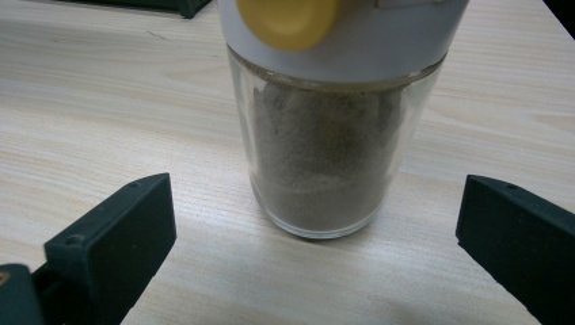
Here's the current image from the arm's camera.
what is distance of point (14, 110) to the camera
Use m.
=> 0.199
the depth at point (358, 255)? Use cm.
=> 12.7
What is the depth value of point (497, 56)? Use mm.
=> 238
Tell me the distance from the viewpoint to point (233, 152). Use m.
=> 0.169
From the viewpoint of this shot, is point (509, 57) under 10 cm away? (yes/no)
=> No
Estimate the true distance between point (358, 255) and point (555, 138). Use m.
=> 0.146
